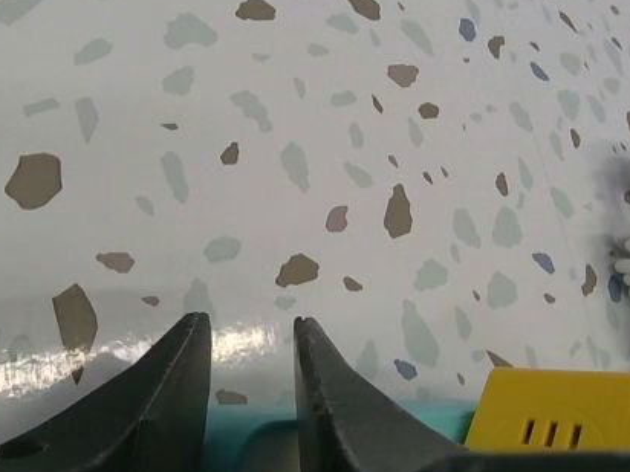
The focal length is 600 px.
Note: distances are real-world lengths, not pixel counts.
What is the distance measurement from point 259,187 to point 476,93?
5.73 inches

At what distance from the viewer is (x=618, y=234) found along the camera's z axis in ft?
1.036

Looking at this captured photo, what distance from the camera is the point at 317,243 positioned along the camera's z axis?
219mm

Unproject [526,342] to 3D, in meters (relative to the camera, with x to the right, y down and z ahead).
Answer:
(0.093, 0.047, 0.268)

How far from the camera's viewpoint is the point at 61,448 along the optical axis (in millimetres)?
70

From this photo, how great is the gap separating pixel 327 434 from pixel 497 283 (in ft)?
0.676

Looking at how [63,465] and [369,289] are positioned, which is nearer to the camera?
[63,465]

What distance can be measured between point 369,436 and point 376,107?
19.9 cm

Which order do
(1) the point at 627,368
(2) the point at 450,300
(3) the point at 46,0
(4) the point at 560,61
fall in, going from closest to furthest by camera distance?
(3) the point at 46,0, (2) the point at 450,300, (1) the point at 627,368, (4) the point at 560,61

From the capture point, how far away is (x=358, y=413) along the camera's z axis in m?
0.086

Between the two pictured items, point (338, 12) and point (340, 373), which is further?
point (338, 12)

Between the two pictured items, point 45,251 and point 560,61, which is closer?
point 45,251

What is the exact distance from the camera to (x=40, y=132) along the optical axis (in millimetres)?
173

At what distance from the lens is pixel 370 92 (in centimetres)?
25.9

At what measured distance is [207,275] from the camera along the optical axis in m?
0.191

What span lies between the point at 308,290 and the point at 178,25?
0.107 m

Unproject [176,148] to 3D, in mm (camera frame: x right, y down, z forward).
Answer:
(-47, -29, 198)

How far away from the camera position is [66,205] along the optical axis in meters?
0.172

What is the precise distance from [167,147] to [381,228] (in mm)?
91

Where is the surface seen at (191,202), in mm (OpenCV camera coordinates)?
(-41, -11, 195)

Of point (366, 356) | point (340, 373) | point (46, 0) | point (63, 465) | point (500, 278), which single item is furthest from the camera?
point (500, 278)

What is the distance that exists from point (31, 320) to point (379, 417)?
113 millimetres

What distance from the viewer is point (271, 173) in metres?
0.217
